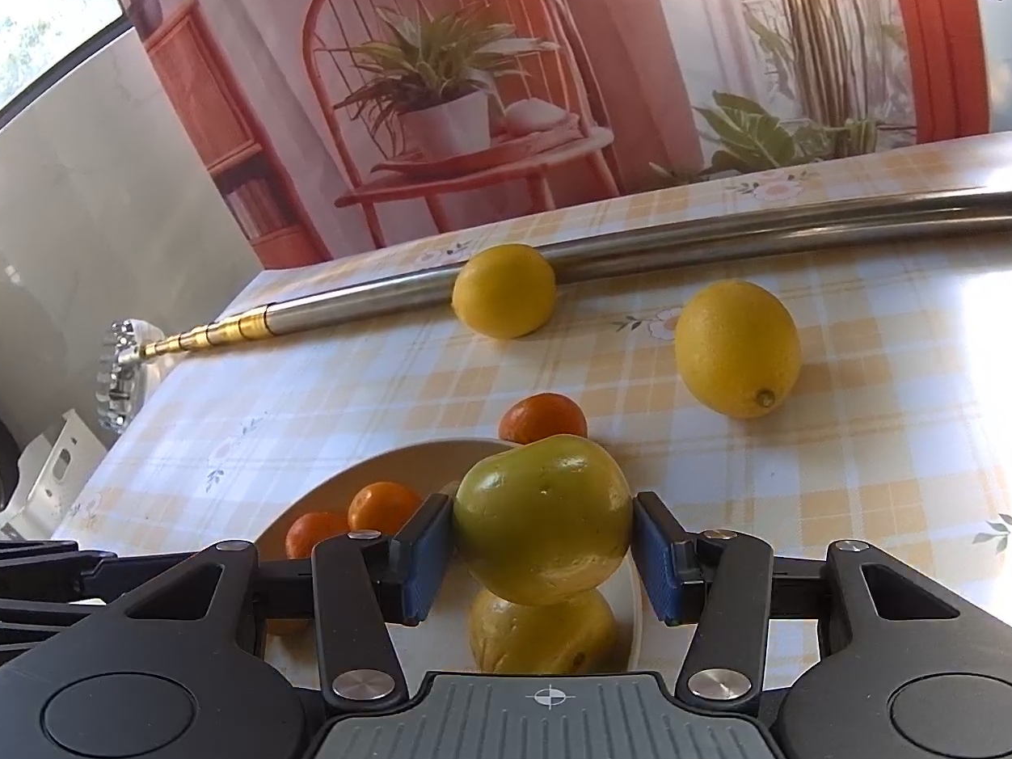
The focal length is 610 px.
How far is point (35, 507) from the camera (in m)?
0.847
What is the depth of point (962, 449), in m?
0.202
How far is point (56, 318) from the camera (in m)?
1.108
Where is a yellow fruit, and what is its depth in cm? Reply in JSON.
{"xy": [734, 335], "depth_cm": 23.4}
